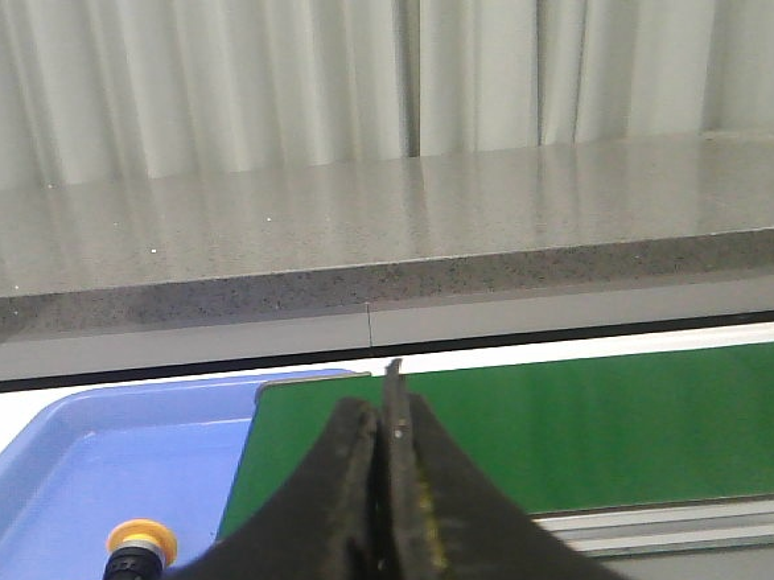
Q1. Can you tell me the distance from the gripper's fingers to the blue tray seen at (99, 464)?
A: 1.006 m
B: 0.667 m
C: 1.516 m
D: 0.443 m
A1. D

